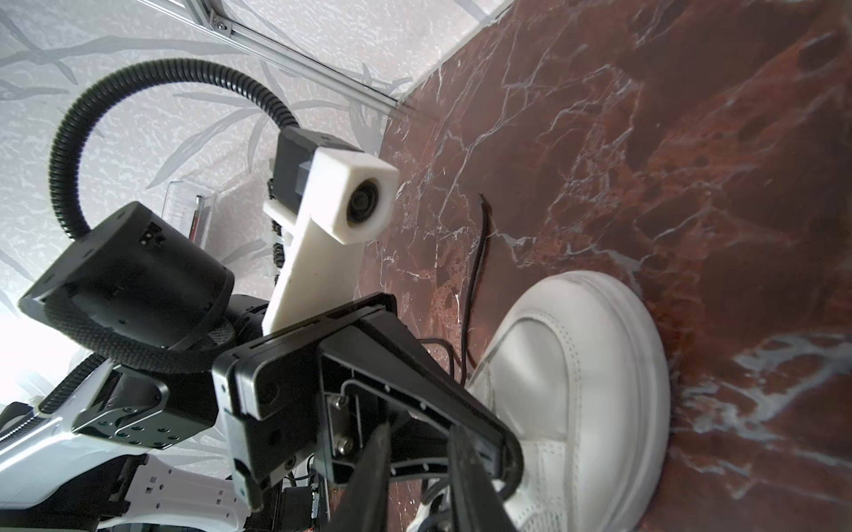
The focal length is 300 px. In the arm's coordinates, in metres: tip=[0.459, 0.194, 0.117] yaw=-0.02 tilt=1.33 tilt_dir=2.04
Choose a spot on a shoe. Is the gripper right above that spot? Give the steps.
Shoe: pixel (576, 391)
Going straight down, the gripper lands at: (496, 442)
Offset right in the picture ≈ 0.016 m
Offset up in the picture ≈ 0.015 m
Picture right, in the arm's axes = (cos(yaw), sin(yaw)) = (cos(-0.02), sin(-0.02)) = (1.000, -0.020)
Picture up, in the arm's axes = (-sin(yaw), cos(yaw)) = (0.020, 1.000)
Move = offset right × picture right + offset up × picture up = 0.016 × (1.000, -0.020) + 0.015 × (0.020, 1.000) = (0.016, 0.015) m
Target = tip + move = (0.459, 0.194) + (0.016, 0.015) = (0.475, 0.209) m
Distance to move = √(0.016² + 0.015²) = 0.022 m
Lined up (within 0.02 m)? 0.022 ≥ 0.02, so no
